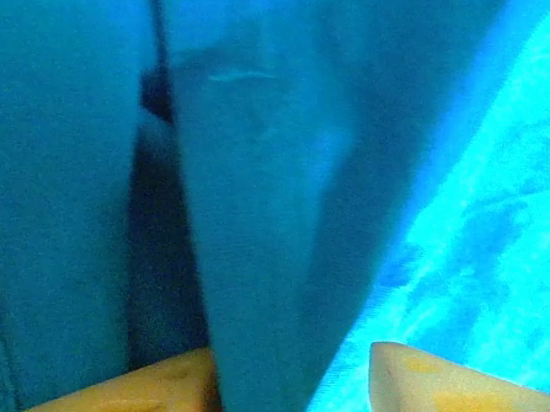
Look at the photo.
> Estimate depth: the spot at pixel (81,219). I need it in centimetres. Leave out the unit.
7.6
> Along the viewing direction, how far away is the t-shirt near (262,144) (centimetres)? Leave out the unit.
9.0
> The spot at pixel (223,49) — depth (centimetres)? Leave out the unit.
8.3
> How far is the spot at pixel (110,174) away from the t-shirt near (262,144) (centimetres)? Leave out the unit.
2.8
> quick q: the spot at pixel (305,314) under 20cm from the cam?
Yes
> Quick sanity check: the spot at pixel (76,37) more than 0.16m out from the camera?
No
